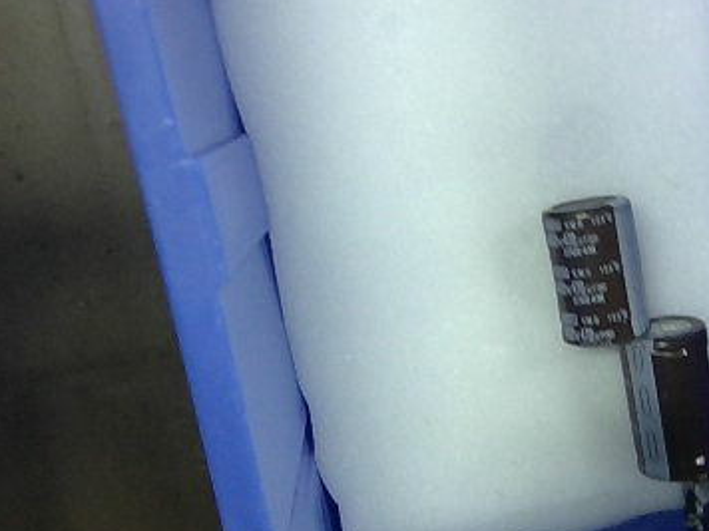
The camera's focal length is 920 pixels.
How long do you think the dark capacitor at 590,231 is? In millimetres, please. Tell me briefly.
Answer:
It's 50 millimetres long.
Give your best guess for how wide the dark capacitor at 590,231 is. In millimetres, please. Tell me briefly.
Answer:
Approximately 28 millimetres.
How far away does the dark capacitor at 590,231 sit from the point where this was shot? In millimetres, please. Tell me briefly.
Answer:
Close to 299 millimetres.
